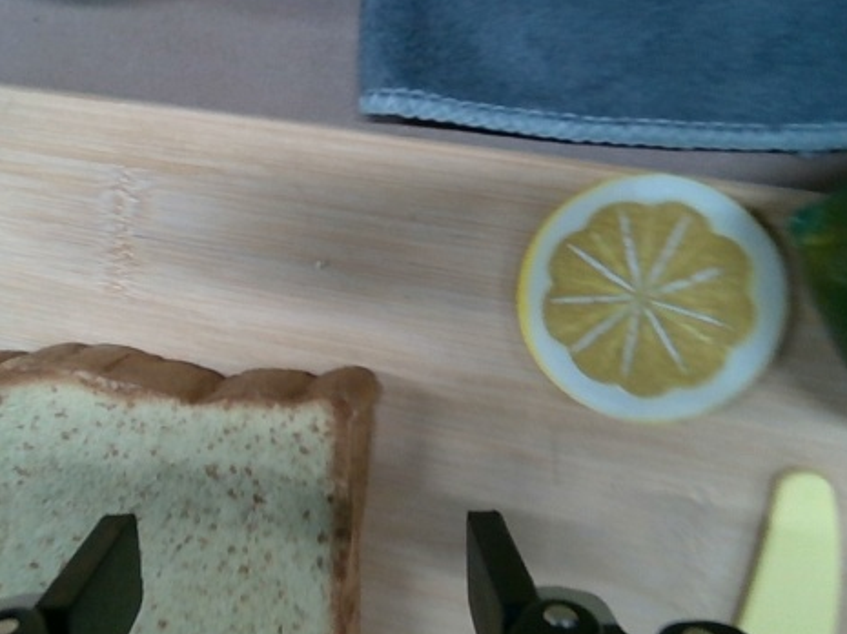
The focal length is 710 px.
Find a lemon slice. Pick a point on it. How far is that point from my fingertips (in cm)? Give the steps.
Where the fingertips would meet: at (303, 534), depth: about 16.4 cm
Lemon slice: at (651, 292), depth: about 16.1 cm
Forward = object depth - fingertip depth = 16.1 - 16.4 = -0.3 cm
Right of the fingertips: about 8.0 cm
Down from the fingertips: about -5.6 cm
Total distance = sqrt(forward^2 + right^2 + down^2) = sqrt((-0.3)^2 + 8.0^2 + (-5.6)^2) = 9.8 cm
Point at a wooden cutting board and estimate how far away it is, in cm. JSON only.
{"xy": [226, 243], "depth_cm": 18.7}
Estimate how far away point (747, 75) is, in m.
0.158
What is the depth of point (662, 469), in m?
0.172
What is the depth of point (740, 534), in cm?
17.0
